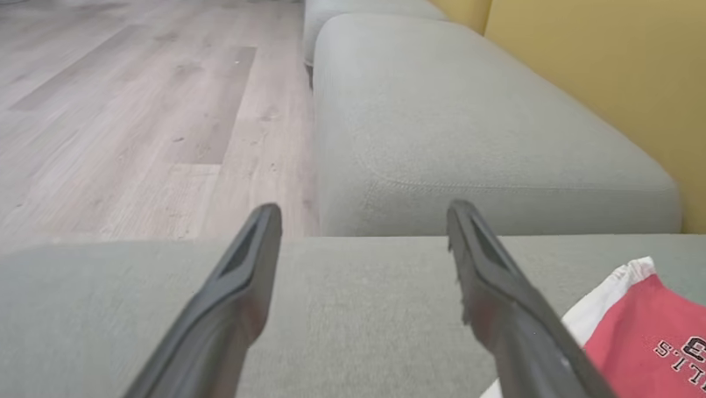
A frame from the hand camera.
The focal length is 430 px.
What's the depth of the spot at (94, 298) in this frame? Approximately 33.9cm.
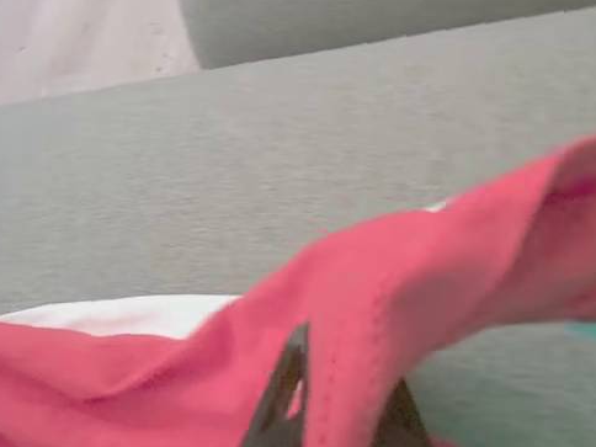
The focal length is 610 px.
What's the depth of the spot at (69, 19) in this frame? Approximately 125.4cm.
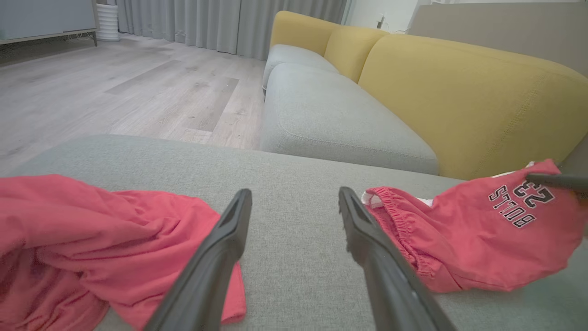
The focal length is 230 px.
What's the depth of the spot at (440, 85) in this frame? Approximately 83.1cm.
